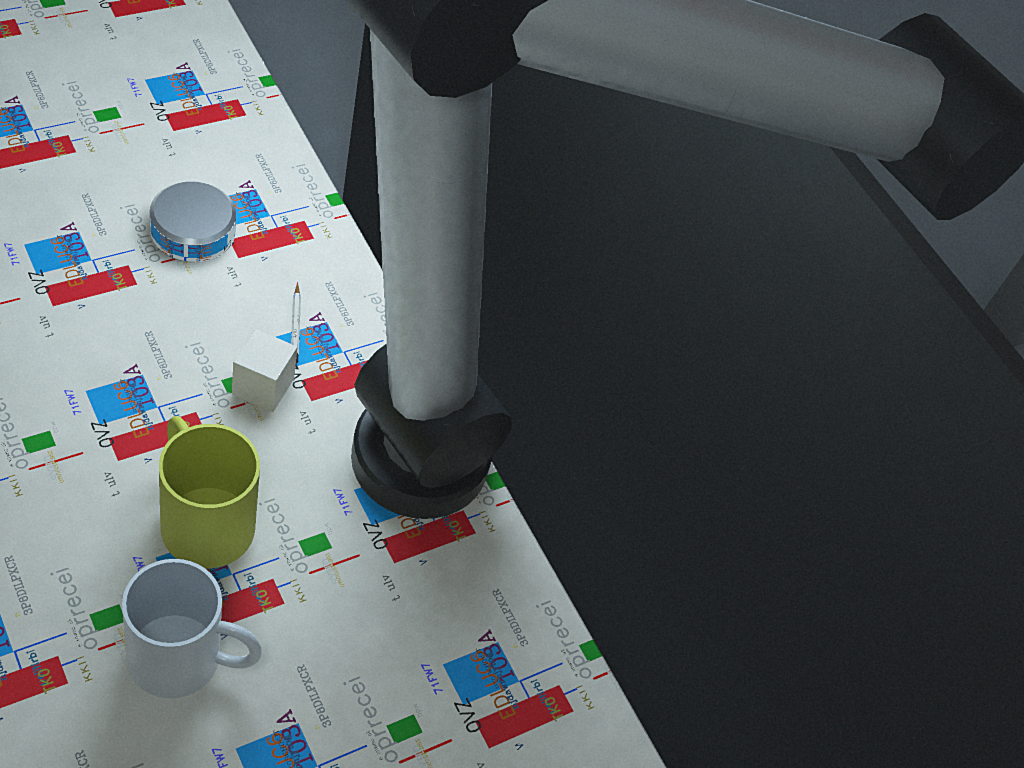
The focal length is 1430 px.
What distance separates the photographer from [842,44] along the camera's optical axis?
92.7 cm

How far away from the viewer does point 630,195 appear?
5.409 feet

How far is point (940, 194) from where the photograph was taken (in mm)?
969

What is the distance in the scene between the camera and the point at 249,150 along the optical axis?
153.8cm

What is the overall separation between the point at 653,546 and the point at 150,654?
0.875 metres

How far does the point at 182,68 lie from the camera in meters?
1.592

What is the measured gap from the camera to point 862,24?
125.55 inches

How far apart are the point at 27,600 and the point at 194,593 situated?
0.148 meters

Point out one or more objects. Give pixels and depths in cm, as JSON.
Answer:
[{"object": "can", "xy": [192, 221], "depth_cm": 142.0}, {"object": "pencil", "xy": [296, 320], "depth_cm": 140.7}]

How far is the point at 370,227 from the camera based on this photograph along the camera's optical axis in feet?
7.969

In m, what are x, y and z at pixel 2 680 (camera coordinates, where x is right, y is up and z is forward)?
(-0.412, -0.240, 1.151)

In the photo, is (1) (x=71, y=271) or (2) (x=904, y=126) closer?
(2) (x=904, y=126)

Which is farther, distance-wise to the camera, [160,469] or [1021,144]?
[160,469]

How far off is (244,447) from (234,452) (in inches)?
0.85

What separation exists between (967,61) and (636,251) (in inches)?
28.44

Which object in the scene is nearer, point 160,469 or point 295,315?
point 160,469

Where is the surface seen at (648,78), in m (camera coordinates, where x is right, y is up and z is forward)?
(0.084, 0.189, 0.879)

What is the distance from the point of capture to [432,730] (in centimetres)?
119.4
